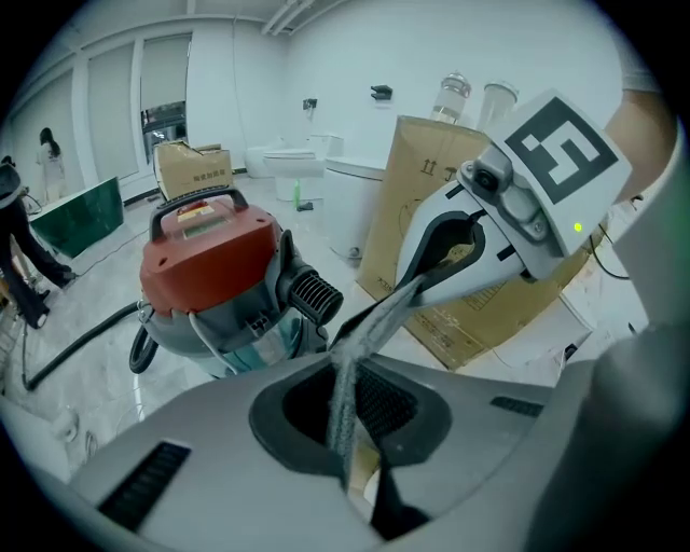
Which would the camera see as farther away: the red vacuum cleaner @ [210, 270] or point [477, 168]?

It's the red vacuum cleaner @ [210, 270].

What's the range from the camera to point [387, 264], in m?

The depth is 0.567 m.

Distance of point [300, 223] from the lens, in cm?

That's 112.9 cm.

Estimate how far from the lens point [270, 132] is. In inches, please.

Its depth is about 82.9 in.

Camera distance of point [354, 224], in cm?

The depth is 73.4 cm.

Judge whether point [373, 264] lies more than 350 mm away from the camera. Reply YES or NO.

YES

